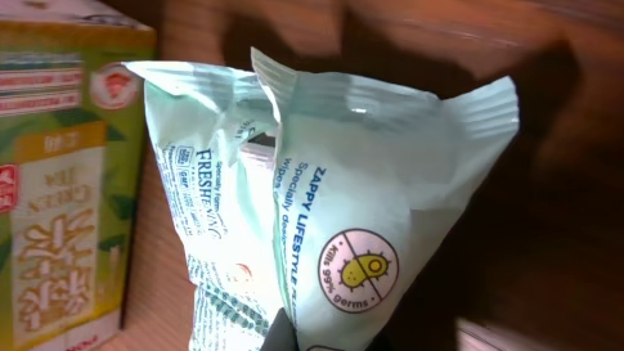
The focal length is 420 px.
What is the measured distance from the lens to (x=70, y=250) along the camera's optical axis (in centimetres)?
13.4

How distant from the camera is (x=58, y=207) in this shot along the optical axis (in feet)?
0.400

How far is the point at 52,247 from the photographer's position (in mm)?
127

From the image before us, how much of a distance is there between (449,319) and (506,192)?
0.033m

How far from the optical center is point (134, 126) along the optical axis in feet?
0.429

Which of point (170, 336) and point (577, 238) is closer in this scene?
point (577, 238)

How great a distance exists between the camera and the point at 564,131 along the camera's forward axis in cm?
7.3

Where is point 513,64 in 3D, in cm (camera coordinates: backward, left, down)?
(-7.4, -3.6, -2.0)

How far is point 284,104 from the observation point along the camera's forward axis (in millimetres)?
71

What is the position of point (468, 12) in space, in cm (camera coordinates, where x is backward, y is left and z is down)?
(-7.6, -2.9, -3.0)

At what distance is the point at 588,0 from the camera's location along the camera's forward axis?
0.219 ft

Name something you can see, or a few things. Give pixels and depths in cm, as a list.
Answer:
- tea box (19,176): 10.7 cm

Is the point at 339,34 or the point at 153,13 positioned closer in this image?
the point at 339,34

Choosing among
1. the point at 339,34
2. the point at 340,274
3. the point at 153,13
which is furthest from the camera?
the point at 153,13

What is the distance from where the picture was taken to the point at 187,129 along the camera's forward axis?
0.088m
